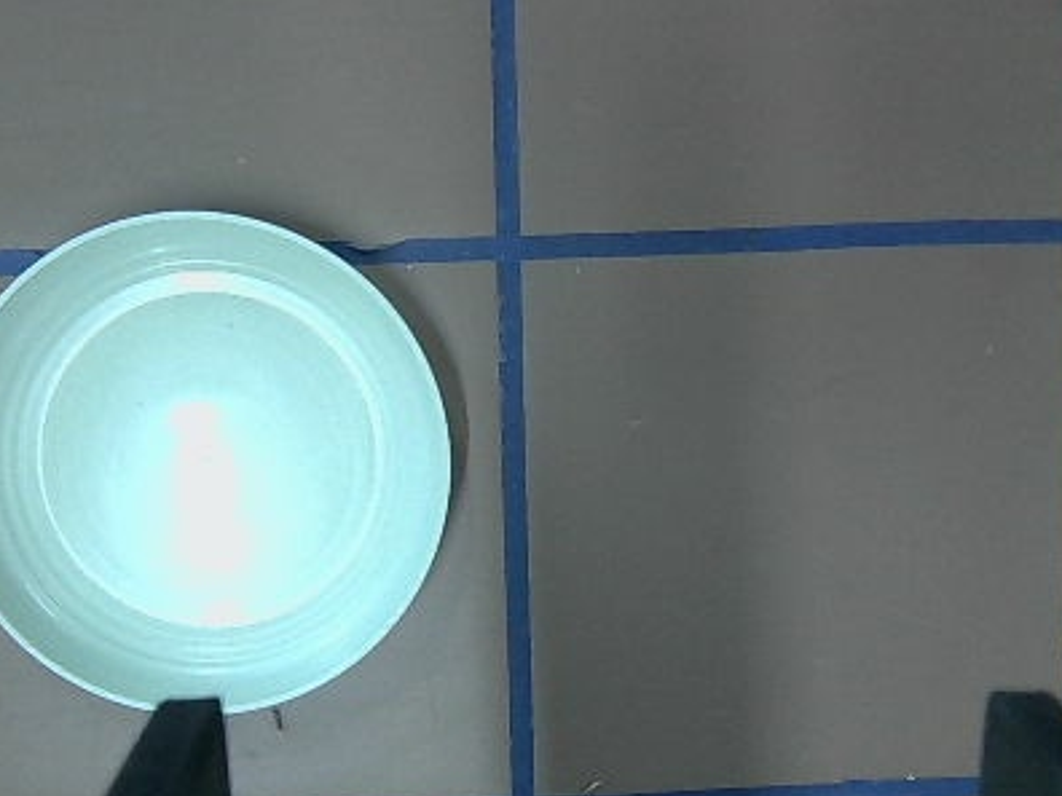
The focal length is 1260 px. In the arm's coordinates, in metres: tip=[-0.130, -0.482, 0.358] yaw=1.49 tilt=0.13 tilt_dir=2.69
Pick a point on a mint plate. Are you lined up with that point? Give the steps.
Mint plate: pixel (191, 462)
Spot straight below the gripper: (519, 442)
Gap right in the picture ≈ -0.133 m
Gap up in the picture ≈ -0.006 m
Picture right, in the arm's axes = (cos(yaw), sin(yaw)) = (cos(1.49), sin(1.49)) = (0.081, 0.997)
Picture up, in the arm's axes = (-sin(yaw), cos(yaw)) = (-0.997, 0.081)
Move = gap right * picture right + gap up * picture up = -0.133 * (0.081, 0.997) + (-0.006) * (-0.997, 0.081) = (-0.005, -0.133) m
Target = tip + move = (-0.130, -0.482) + (-0.005, -0.133) = (-0.135, -0.615) m
Distance to move = sqrt((-0.005)^2 + (-0.133)^2) = 0.133 m
Lined up (within 0.02 m)? 0.133 >= 0.02, so no
